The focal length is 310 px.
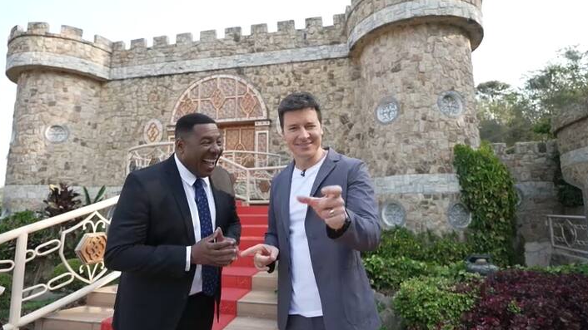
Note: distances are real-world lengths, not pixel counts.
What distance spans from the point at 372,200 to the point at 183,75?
986 cm

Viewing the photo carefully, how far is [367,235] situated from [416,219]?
620 cm

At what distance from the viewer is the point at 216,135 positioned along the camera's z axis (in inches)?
72.5

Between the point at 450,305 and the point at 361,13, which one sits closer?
the point at 450,305

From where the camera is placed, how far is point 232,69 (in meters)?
9.69

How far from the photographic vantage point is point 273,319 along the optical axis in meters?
3.28

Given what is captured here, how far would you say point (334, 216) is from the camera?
1163 millimetres

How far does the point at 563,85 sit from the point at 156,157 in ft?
69.2

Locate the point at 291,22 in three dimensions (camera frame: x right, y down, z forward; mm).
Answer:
(-69, -4430, 9419)

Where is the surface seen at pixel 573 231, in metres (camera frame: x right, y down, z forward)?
(7.28, 1.73, 8.10)

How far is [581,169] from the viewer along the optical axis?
7761 millimetres

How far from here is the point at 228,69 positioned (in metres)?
9.71

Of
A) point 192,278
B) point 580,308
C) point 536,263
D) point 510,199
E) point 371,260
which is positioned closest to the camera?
point 192,278

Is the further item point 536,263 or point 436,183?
point 536,263

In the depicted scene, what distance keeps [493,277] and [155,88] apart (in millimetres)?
10240

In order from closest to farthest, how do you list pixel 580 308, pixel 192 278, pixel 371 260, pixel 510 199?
pixel 192 278, pixel 580 308, pixel 371 260, pixel 510 199

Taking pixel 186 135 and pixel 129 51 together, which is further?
pixel 129 51

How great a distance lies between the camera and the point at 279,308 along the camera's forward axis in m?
1.58

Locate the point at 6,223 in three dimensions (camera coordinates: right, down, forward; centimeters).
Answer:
(-669, 135, 714)

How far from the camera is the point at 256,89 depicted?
373 inches

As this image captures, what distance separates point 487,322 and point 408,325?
793 millimetres

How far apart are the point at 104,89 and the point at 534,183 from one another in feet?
47.3

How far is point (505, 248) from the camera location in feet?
21.8
